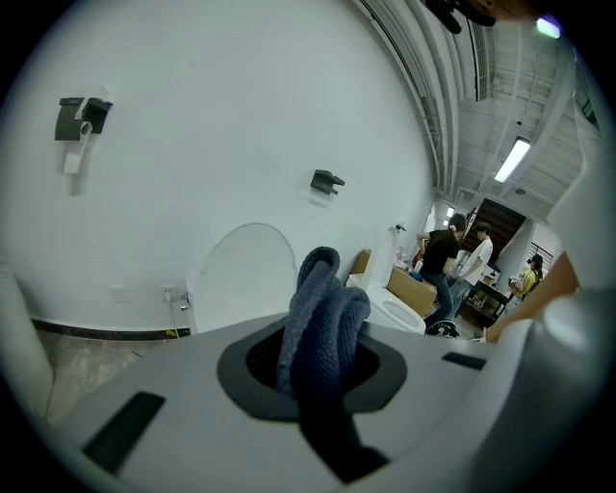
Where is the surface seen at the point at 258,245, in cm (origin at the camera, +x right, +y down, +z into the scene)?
(-14.0, 0.6, 40.6)

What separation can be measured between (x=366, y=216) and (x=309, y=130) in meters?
0.889

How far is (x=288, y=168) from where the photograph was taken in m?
0.652

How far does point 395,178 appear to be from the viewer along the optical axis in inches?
53.26

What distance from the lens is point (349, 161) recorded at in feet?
2.869

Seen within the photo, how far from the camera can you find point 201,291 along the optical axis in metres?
0.316

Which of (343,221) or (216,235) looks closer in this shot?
(216,235)

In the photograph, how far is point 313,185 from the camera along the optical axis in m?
0.765

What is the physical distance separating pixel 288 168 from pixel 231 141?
285 mm

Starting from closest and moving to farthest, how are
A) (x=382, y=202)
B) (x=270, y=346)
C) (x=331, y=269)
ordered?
(x=270, y=346), (x=331, y=269), (x=382, y=202)

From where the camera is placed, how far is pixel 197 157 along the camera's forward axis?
409 millimetres

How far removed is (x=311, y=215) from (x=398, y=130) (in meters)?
1.327

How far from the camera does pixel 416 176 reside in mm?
1761

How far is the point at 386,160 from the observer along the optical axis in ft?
3.709

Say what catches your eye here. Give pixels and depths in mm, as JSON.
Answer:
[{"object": "dark blue cloth", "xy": [322, 308], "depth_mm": 78}]

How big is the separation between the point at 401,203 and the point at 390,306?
1.422 metres

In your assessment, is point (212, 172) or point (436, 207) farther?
point (436, 207)

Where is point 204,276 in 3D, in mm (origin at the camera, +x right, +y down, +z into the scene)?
(-258, 85, 316)
